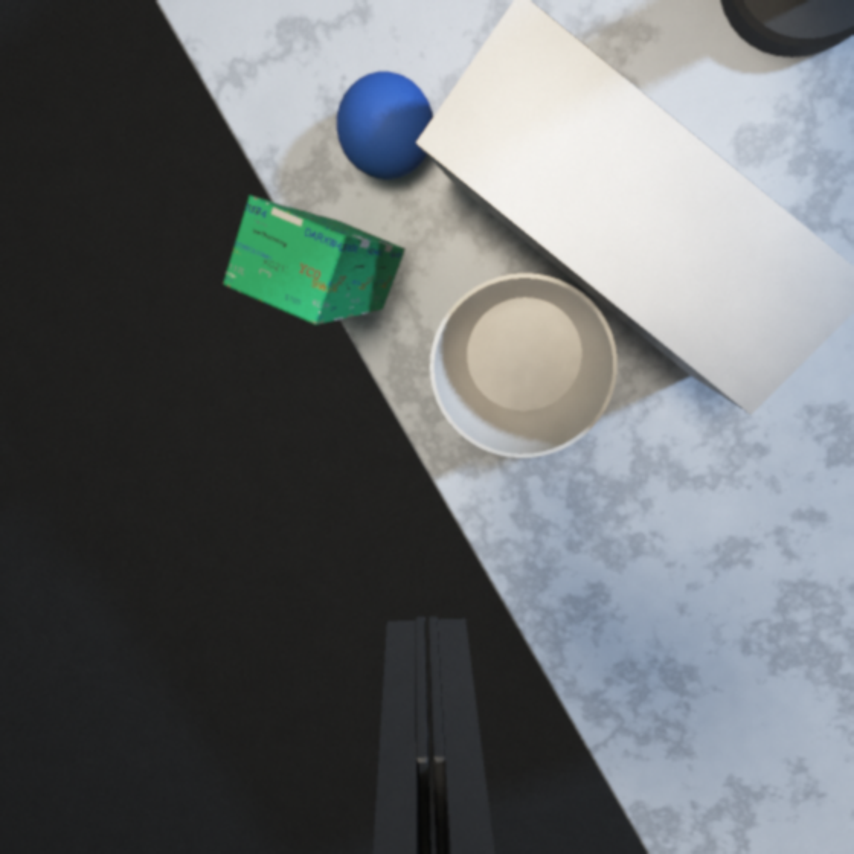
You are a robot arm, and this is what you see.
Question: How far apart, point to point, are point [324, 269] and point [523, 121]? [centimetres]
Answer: 11 cm.

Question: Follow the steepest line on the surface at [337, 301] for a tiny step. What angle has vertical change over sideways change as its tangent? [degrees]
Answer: 90 degrees.

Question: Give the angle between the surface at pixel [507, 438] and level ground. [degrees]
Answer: 81 degrees.

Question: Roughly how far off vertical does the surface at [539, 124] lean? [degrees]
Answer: 90 degrees.

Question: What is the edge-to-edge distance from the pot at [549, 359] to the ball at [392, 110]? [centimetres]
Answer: 8 cm.

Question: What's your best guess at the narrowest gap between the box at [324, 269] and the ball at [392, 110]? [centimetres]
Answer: 3 cm.

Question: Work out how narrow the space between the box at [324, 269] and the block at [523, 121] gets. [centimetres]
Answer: 5 cm.

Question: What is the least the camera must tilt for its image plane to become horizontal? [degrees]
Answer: 16 degrees.

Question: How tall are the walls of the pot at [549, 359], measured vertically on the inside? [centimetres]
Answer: 6 cm.

